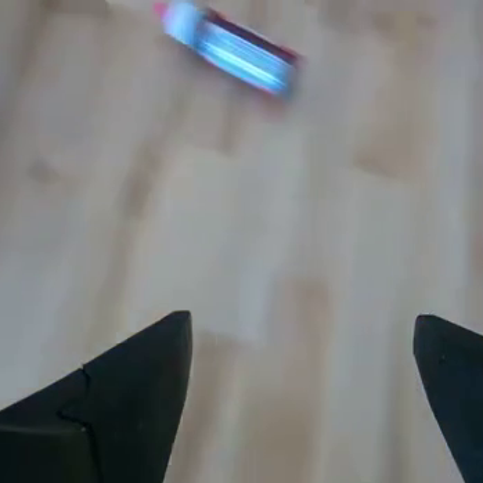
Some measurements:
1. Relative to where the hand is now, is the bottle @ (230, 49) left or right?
left
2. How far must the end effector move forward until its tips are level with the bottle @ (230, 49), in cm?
~25.1 cm
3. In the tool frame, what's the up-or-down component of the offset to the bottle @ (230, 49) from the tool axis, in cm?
up 8.4 cm
